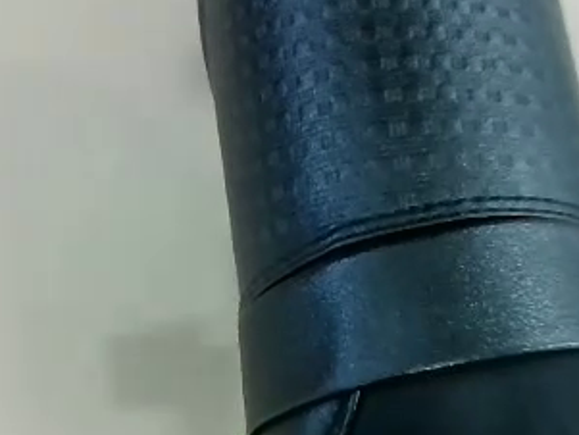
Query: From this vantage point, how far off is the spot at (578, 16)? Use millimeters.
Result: About 256 mm.
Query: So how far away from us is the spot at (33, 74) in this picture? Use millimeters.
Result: That's 233 mm.
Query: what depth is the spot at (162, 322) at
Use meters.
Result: That's 0.250 m.
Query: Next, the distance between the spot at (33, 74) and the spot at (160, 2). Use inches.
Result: Approximately 2.0 in.
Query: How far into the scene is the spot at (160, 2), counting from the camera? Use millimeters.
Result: The depth is 236 mm.
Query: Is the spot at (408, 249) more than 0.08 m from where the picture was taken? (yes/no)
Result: Yes
